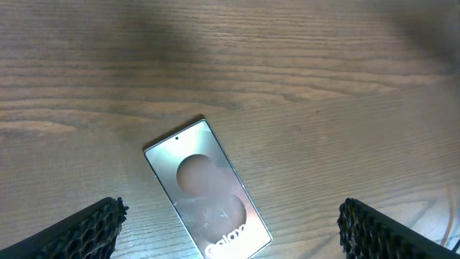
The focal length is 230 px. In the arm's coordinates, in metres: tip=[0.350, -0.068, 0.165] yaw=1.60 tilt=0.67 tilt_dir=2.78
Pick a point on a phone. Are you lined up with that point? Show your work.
Phone: pixel (192, 167)
Going straight down, the gripper lands at: (186, 183)
Gap right in the picture ≈ 0.006 m
Gap up in the picture ≈ 0.017 m
Picture right, in the arm's axes = (cos(yaw), sin(yaw)) = (cos(1.60), sin(1.60)) = (-0.029, 1.000)
Picture up, in the arm's axes = (-sin(yaw), cos(yaw)) = (-1.000, -0.029)
Move = gap right × picture right + gap up × picture up = 0.006 × (-0.029, 1.000) + 0.017 × (-1.000, -0.029) = (-0.017, 0.006) m
Target = tip + move = (0.350, -0.068) + (-0.017, 0.006) = (0.333, -0.062) m
Length of the move = √((-0.017)² + 0.006²) = 0.018 m
Lined up (within 0.02 m)? 0.018 < 0.02, so yes
